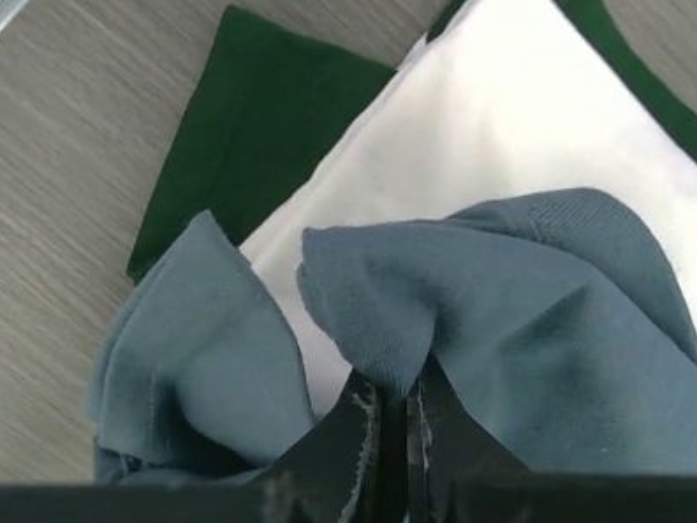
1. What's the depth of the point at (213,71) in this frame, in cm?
31.7 centimetres from the camera.
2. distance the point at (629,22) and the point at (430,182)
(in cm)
13.6 centimetres or so.
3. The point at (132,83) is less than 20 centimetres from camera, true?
No
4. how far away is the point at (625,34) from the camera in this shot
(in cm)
Depth: 33.6 centimetres.
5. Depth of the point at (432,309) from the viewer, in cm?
Close to 13.6 centimetres.
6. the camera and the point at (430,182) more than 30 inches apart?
No
